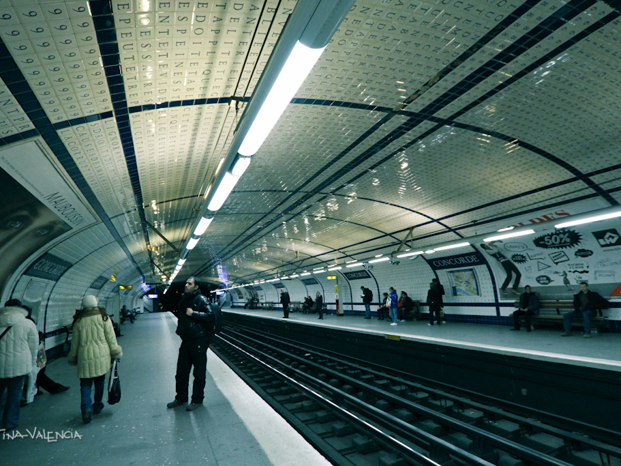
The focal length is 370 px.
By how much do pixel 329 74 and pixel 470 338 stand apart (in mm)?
8627

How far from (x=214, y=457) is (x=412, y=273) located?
14344 millimetres

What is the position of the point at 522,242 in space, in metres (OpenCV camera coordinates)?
(6.32, 0.28, 11.14)

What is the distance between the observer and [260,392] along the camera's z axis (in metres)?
8.34

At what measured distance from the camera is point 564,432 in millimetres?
5234

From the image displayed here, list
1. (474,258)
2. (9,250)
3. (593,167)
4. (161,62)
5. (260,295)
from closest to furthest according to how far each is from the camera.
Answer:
1. (161,62)
2. (9,250)
3. (593,167)
4. (474,258)
5. (260,295)

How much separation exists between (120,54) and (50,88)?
684 mm

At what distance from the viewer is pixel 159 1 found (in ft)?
9.08

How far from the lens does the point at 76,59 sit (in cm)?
298

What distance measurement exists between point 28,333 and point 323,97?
4.95m

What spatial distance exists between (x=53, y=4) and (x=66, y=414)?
4852mm

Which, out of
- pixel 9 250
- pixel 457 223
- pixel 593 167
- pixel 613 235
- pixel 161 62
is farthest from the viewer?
pixel 457 223

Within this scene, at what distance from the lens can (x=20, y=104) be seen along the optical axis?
3123 mm

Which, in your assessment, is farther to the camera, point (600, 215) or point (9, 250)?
point (600, 215)

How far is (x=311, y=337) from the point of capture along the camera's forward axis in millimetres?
16933

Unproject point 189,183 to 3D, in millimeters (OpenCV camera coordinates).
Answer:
(-2382, -975, 7080)

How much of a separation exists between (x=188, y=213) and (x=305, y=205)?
312cm

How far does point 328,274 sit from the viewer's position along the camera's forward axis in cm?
2290

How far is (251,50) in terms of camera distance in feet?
12.1

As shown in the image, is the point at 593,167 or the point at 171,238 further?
the point at 171,238

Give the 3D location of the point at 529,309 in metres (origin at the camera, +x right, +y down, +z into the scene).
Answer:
(6.74, 2.35, 11.50)

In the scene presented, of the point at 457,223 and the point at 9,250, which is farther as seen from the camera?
the point at 457,223

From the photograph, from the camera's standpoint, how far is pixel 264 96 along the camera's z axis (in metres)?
2.76
